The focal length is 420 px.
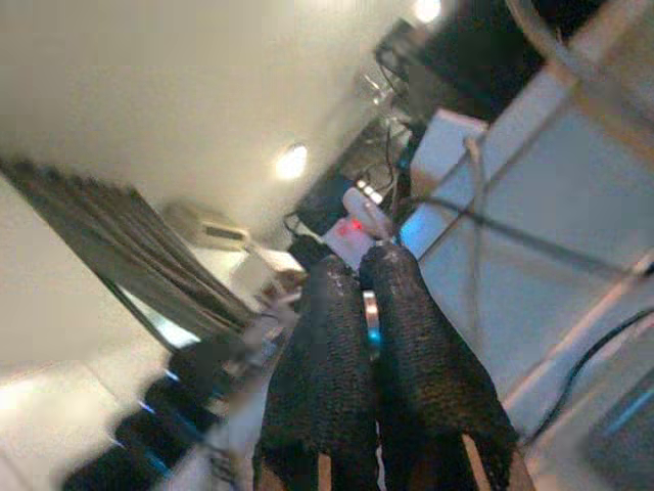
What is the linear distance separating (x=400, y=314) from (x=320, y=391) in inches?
0.79

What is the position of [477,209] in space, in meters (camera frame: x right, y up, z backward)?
(0.153, 0.039, -0.426)

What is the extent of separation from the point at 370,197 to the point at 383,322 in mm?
395

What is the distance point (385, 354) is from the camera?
0.226 ft

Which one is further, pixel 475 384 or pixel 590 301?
pixel 590 301

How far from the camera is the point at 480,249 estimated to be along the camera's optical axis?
42.9 cm

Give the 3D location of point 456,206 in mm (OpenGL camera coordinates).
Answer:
(130, 42, -424)

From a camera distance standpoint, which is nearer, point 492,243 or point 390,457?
point 390,457

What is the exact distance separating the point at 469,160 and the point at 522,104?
0.259ft

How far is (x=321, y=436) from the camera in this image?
5.5 cm

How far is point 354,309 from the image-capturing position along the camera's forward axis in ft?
0.235

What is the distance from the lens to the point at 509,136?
16.31 inches

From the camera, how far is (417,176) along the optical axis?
435 mm

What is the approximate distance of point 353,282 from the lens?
81 mm

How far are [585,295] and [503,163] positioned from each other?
0.157m

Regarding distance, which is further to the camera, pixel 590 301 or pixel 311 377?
pixel 590 301

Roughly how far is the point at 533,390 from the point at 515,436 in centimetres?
41.6

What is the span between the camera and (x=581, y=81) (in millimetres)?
387

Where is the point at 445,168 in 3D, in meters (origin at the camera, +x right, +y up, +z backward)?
(0.116, 0.080, -0.416)

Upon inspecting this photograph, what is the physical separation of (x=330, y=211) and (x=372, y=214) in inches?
3.03

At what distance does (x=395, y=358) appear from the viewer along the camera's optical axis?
66 millimetres
